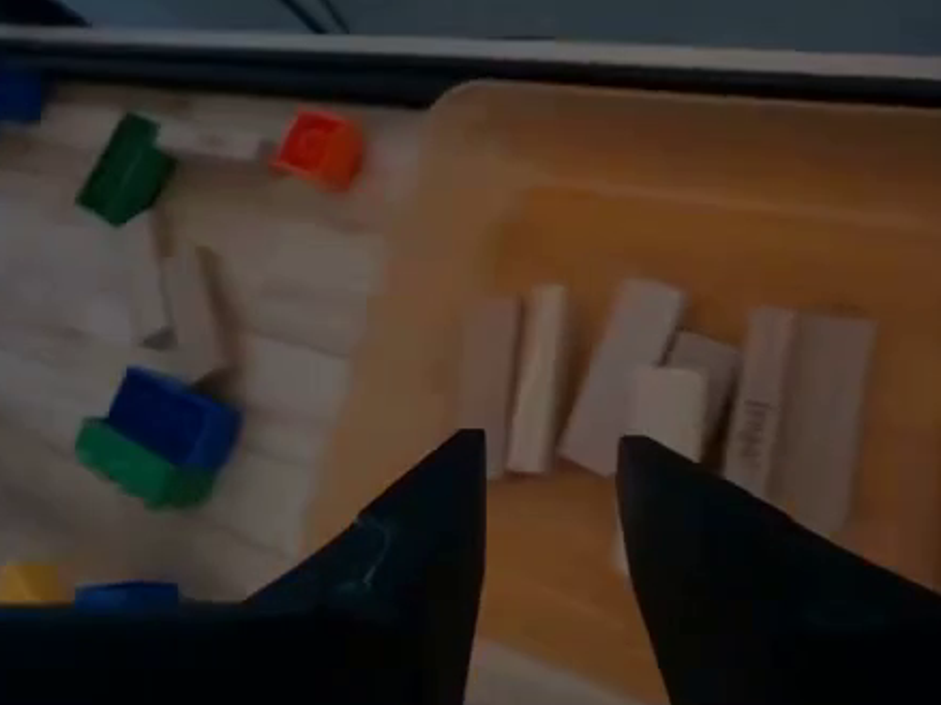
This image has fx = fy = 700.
Q1. Would the tan wooden block located at (x=646, y=311) have to shift right in the image to move horizontally toward the blue brick located at (x=178, y=423)?
A1. no

Q2. Gust hitting the blue brick located at (x=178, y=423) on its centre-facing side: would it move right or left in the photo?
A2. left

Q3. In pixel coordinates with the origin at the top-left and y increasing downward, which has the smaller y value: the blue brick located at (x=178, y=423) or the tan wooden block located at (x=646, y=311)?
A3. the tan wooden block

